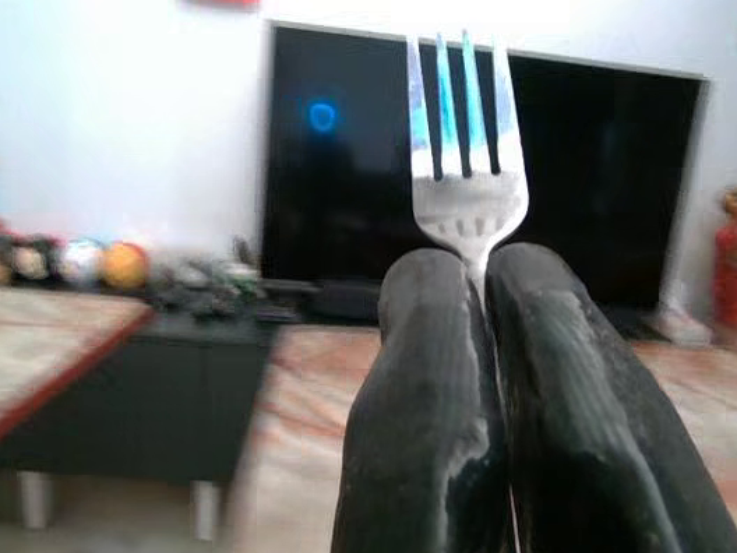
In the depth comparison of the fork at (471,204) and the point at (300,380), the closer one is the fork at (471,204).
